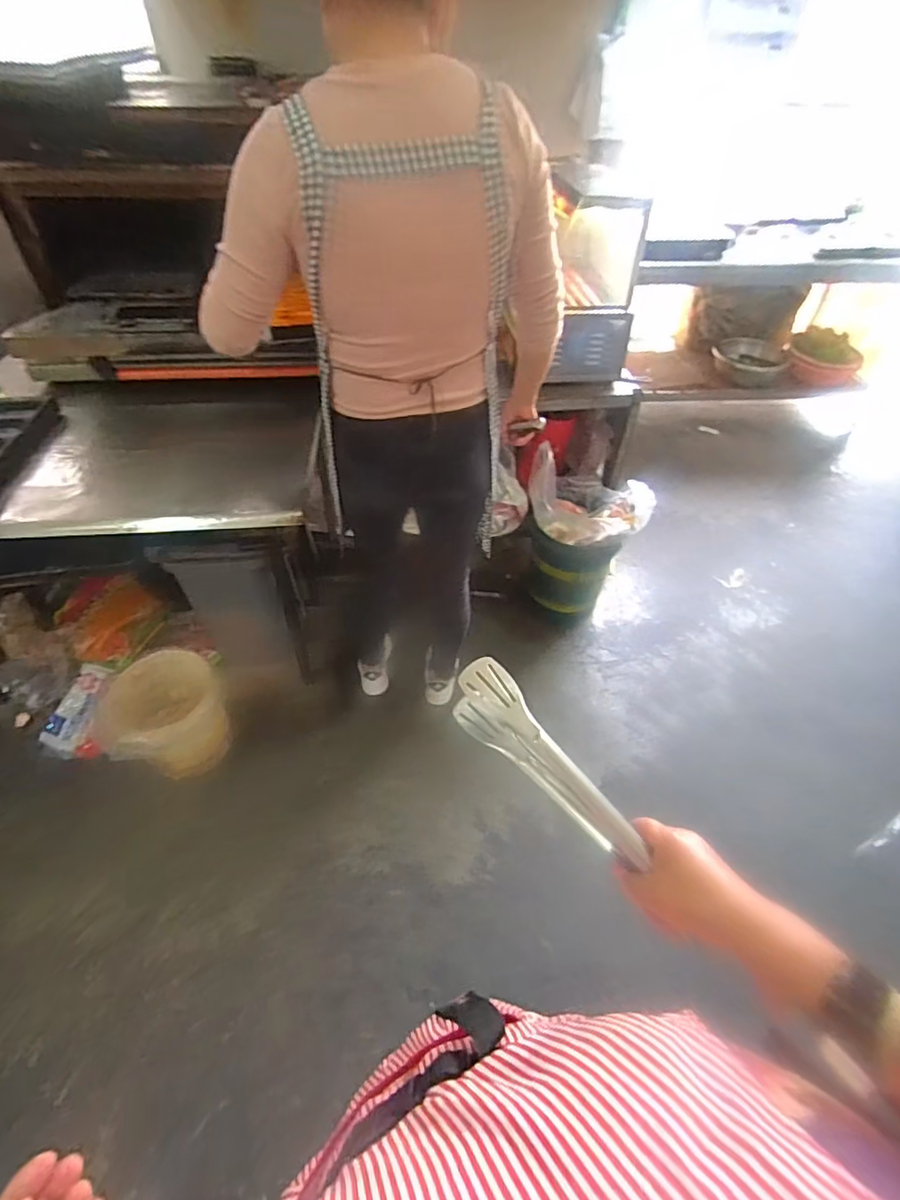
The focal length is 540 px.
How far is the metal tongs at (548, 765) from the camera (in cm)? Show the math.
Endpoints: (471, 662), (640, 870)
Physical size: about 25.6 cm
Apparent size = sqrt((640 - 471)^2 + (870 - 662)^2) = 268 px
Depth = focal length * physical size / apparent size = 540 * 25.6 / 268 = 51.6 cm
